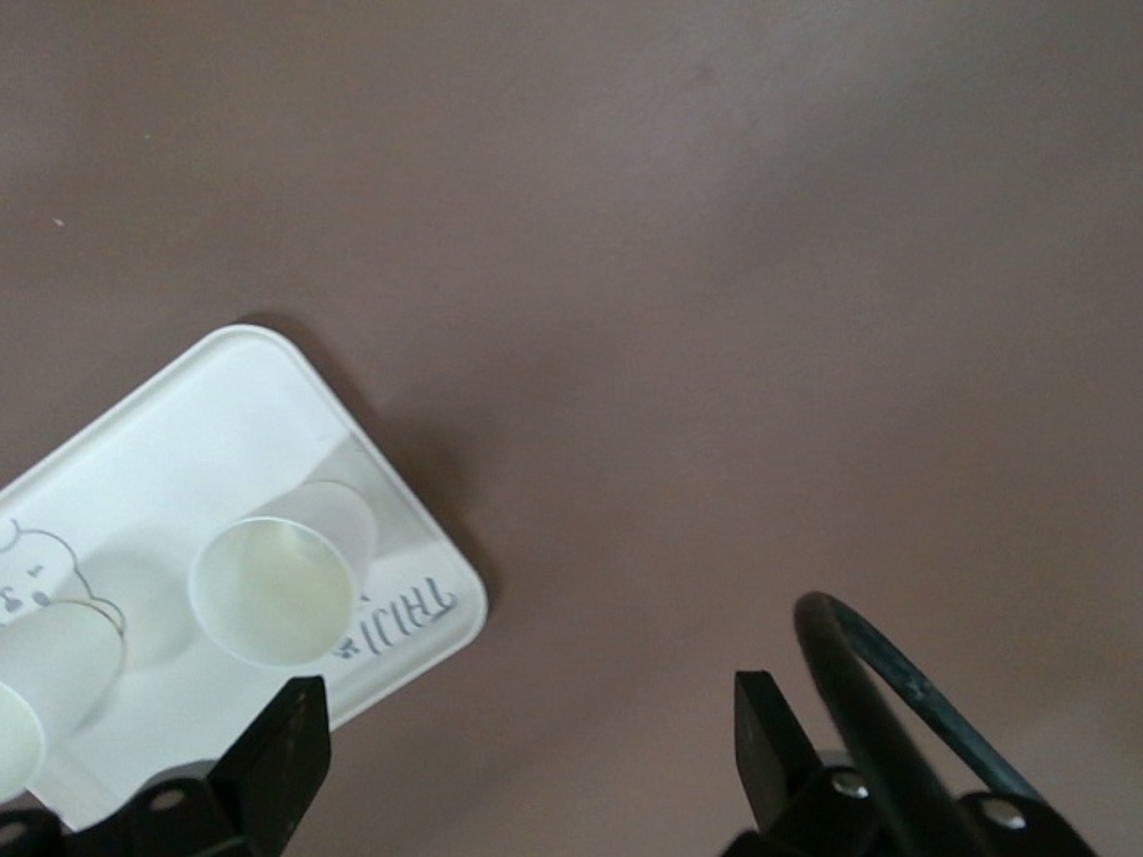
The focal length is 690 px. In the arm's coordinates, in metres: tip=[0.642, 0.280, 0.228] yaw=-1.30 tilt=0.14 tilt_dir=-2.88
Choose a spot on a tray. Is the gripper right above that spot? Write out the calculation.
Tray: pixel (234, 402)
Spot straight below the gripper: (551, 436)
Error right in the picture ≈ -0.170 m
Error up in the picture ≈ 0.024 m
Picture right, in the arm's axes = (cos(yaw), sin(yaw)) = (cos(-1.30), sin(-1.30)) = (0.267, -0.964)
Picture up, in the arm's axes = (-sin(yaw), cos(yaw)) = (0.964, 0.267)
Move = error right · picture right + error up · picture up = -0.170 · (0.267, -0.964) + 0.024 · (0.964, 0.267) = (-0.022, 0.170) m
New position = tip + move = (0.642, 0.280) + (-0.022, 0.170) = (0.620, 0.450) m
Distance to move = √((-0.022)² + 0.170²) = 0.171 m
Lined up (within 0.02 m)? 0.171 ≥ 0.02, so no
